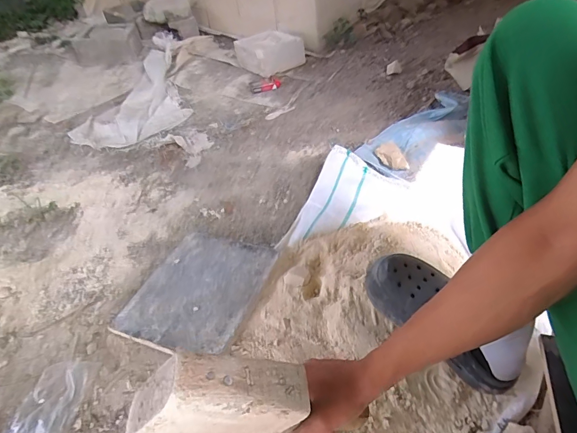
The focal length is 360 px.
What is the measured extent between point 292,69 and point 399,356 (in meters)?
1.251

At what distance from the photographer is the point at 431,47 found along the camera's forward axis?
1.387 metres

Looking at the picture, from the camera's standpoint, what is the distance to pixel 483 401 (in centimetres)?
54.3

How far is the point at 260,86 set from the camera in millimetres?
1302

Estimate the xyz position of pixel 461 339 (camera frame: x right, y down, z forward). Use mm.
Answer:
(175, 122, 350)

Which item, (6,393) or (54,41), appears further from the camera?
(54,41)

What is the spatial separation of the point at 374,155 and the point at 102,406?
2.602 feet

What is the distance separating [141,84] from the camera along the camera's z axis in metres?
1.364

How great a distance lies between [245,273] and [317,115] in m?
0.618

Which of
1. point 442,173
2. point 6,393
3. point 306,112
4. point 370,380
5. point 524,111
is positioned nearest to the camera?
point 524,111

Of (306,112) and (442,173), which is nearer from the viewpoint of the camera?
(442,173)

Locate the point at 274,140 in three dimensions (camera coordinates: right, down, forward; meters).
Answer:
(-0.036, -0.226, 1.070)

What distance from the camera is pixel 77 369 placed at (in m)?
0.661

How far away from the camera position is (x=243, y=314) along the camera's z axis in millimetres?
665

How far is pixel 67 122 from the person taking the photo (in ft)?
3.998

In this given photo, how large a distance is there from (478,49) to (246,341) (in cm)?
121.3

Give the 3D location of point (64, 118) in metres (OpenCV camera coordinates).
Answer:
(-0.704, -0.317, 1.235)

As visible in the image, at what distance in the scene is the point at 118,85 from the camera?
4.511 feet

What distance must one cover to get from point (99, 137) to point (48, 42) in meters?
0.825

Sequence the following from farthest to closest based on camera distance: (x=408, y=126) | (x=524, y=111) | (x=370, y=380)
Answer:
(x=408, y=126) > (x=370, y=380) > (x=524, y=111)

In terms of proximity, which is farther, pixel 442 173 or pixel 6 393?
pixel 442 173

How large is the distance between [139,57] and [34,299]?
3.714 ft

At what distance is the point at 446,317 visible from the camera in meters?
0.357
